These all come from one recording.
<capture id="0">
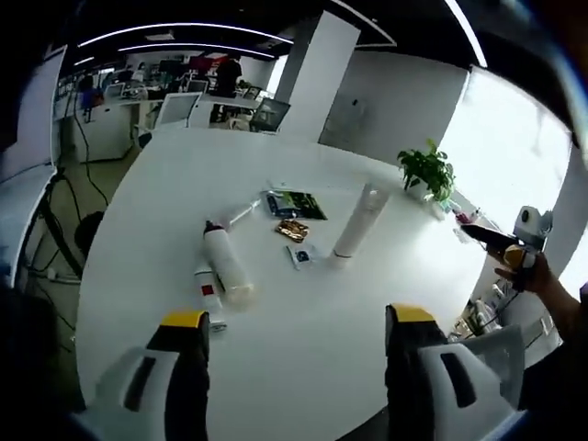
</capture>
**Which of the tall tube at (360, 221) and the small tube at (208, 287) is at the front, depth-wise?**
The small tube

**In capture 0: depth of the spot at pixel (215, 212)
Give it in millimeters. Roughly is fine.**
About 393 mm

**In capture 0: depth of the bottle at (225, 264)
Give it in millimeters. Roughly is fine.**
About 261 mm

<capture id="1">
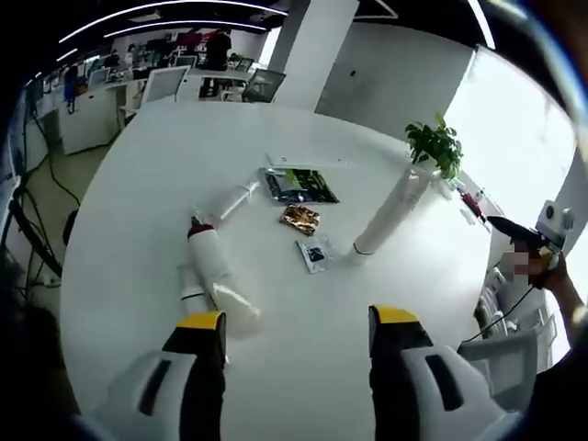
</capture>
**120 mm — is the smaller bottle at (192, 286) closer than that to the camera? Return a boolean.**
False

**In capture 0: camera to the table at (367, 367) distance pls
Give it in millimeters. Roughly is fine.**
About 218 mm

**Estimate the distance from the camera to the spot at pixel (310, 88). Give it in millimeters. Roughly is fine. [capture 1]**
About 2414 mm

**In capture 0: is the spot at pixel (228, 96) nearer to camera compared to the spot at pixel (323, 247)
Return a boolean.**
False

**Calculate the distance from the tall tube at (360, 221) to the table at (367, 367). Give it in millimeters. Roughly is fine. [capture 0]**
About 241 mm

